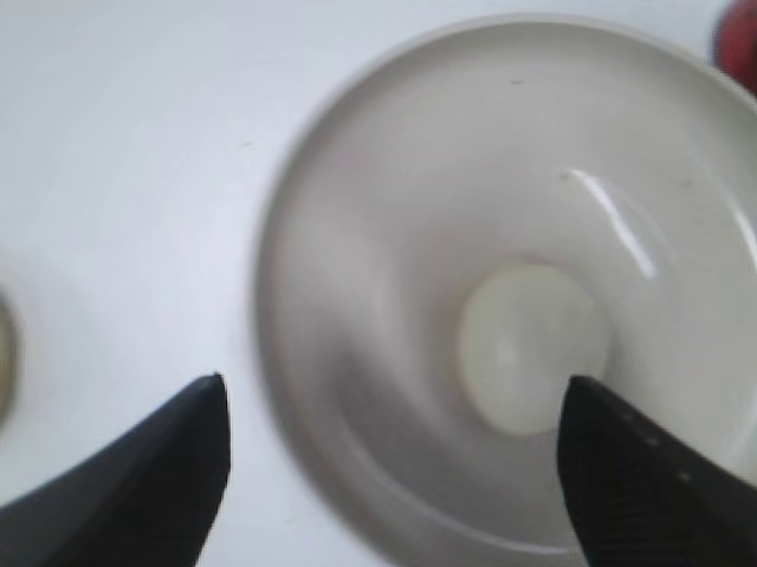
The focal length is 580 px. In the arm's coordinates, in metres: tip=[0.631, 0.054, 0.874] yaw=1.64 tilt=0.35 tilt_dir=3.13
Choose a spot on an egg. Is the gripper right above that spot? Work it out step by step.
Egg: pixel (529, 345)
Where the gripper would land: (380, 349)
Offset right in the picture ≈ 0.057 m
Offset up in the picture ≈ 0.002 m
Picture right, in the arm's axes = (cos(yaw), sin(yaw)) = (cos(1.64), sin(1.64)) = (-0.069, 0.998)
Picture up, in the arm's axes = (-sin(yaw), cos(yaw)) = (-0.998, -0.069)
Move = offset right * picture right + offset up * picture up = 0.057 * (-0.069, 0.998) + 0.002 * (-0.998, -0.069) = (-0.006, 0.057) m
New position = tip + move = (0.631, 0.054) + (-0.006, 0.057) = (0.625, 0.111) m
Length of the move = sqrt((-0.006)^2 + 0.057^2) = 0.057 m
Lined up (within 0.02 m)? 0.057 >= 0.02, so no
